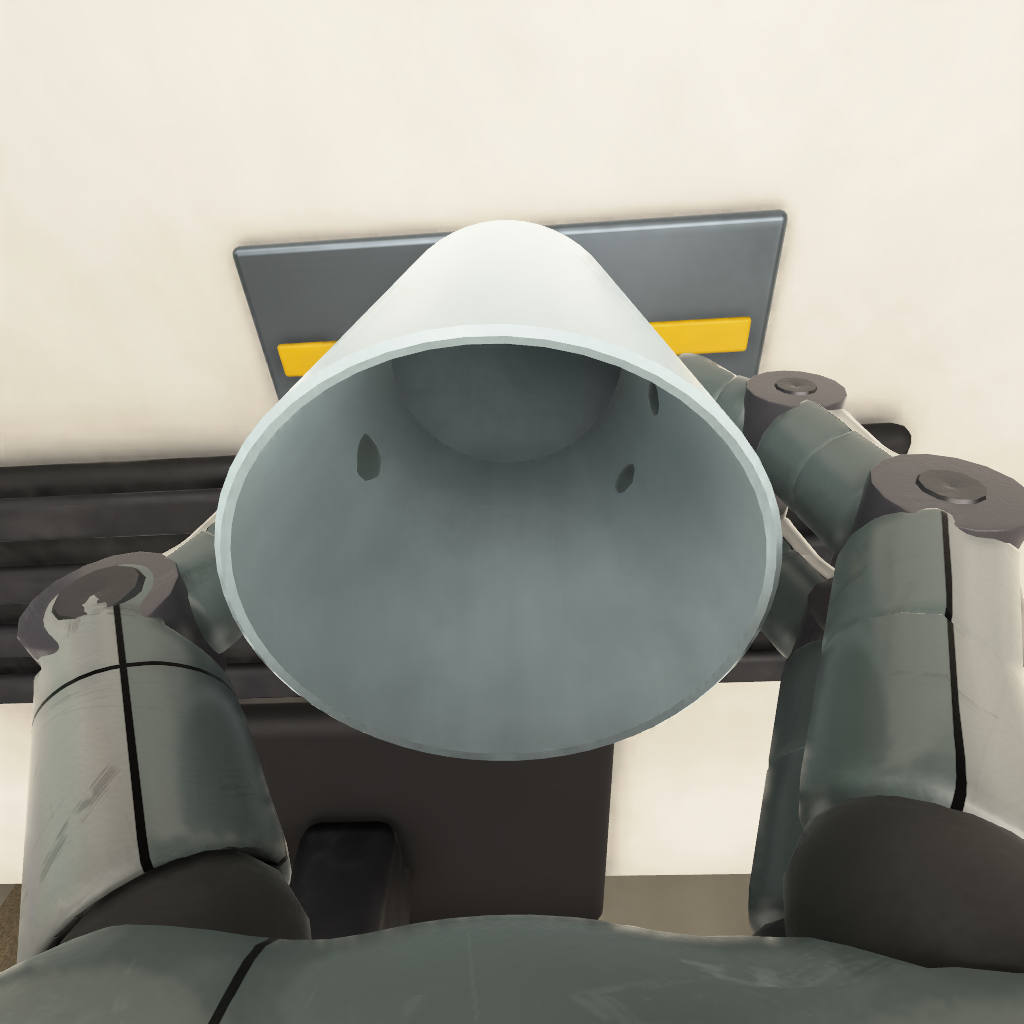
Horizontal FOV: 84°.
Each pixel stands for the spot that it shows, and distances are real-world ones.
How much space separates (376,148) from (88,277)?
14.8 centimetres

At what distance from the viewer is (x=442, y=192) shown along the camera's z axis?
0.783 feet

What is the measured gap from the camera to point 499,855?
510mm

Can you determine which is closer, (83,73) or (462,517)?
(462,517)

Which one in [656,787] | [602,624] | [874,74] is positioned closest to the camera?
[602,624]

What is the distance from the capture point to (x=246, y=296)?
25.7 centimetres

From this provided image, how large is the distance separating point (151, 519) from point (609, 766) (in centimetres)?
35.5

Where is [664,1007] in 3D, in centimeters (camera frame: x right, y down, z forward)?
(0.8, 2.6, 2.9)

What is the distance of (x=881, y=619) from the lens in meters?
0.055

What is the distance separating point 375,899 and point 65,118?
1.623 feet

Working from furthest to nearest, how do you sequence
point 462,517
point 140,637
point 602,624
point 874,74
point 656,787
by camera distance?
point 656,787
point 874,74
point 462,517
point 602,624
point 140,637

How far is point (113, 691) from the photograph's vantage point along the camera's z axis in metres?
0.064

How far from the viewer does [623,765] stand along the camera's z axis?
1.572 feet

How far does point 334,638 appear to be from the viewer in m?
0.092

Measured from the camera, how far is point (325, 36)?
0.690 feet

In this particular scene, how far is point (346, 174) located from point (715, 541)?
23.1 centimetres

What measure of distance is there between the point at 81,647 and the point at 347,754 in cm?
39.6

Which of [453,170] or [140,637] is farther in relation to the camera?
[453,170]

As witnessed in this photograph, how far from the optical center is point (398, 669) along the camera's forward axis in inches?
3.85

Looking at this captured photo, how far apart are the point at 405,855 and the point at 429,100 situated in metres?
0.559

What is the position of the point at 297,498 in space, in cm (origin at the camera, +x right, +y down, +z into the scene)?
(-3.4, -0.2, 9.0)

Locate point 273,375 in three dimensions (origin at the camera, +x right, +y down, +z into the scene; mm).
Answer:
(-117, -67, 278)

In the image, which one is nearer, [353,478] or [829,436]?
[829,436]
